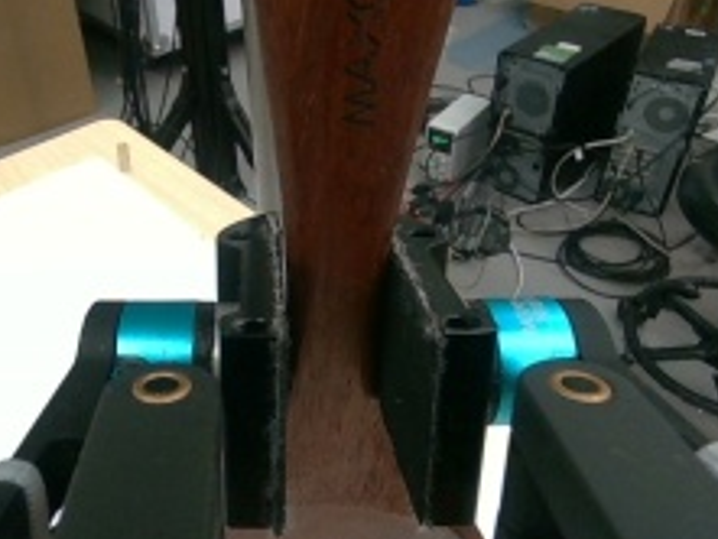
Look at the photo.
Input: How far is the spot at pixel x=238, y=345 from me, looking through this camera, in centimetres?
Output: Maybe 7.5 cm.
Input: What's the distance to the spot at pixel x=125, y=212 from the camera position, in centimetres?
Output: 63.3 cm from the camera.
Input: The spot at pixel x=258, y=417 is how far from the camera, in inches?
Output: About 3.0 in from the camera.
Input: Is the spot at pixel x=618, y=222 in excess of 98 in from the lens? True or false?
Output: False
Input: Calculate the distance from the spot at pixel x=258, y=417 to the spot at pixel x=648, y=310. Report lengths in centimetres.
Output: About 145.1 cm apart.
